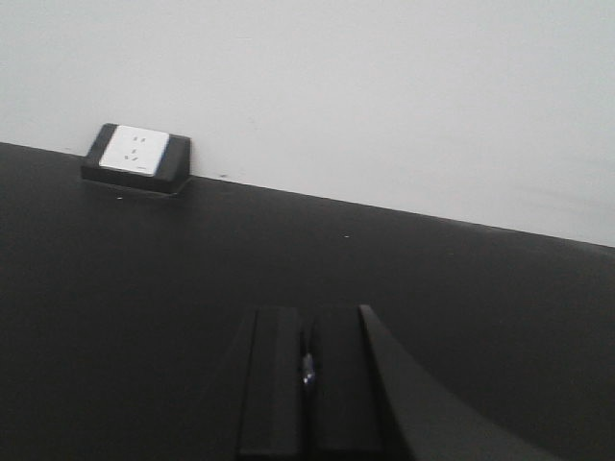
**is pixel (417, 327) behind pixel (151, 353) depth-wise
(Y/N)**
Y

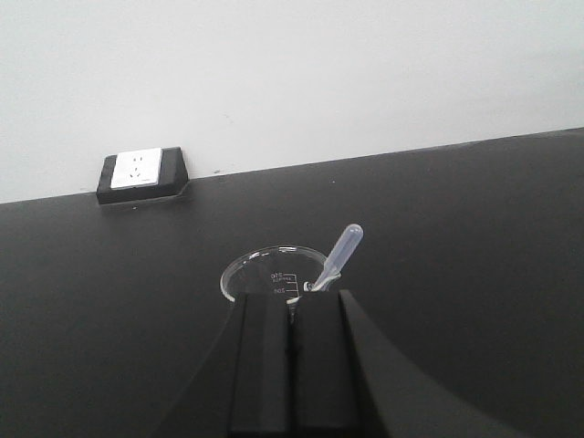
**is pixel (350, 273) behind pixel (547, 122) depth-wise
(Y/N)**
N

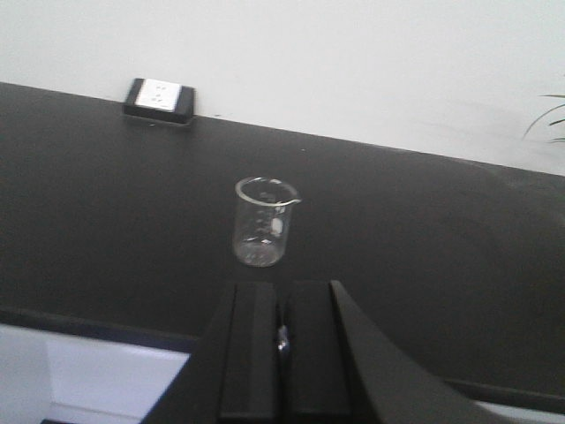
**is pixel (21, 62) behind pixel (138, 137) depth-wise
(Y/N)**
Y

